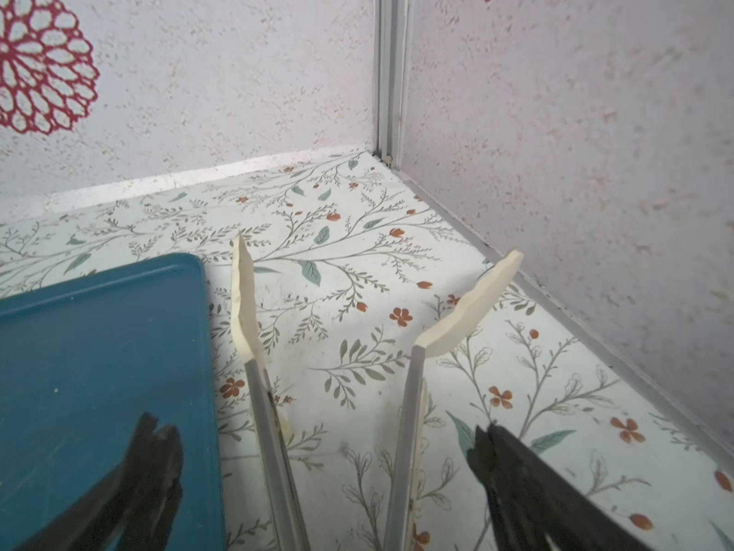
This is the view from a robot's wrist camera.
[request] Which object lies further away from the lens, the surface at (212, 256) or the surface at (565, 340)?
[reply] the surface at (212, 256)
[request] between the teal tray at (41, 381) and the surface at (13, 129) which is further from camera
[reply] the surface at (13, 129)
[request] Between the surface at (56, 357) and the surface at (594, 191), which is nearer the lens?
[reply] the surface at (56, 357)
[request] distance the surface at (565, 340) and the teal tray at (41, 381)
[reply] 35.4 centimeters
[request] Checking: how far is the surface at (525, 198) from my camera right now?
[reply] 32.5 centimeters
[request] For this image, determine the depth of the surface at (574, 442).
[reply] 17.6 centimeters
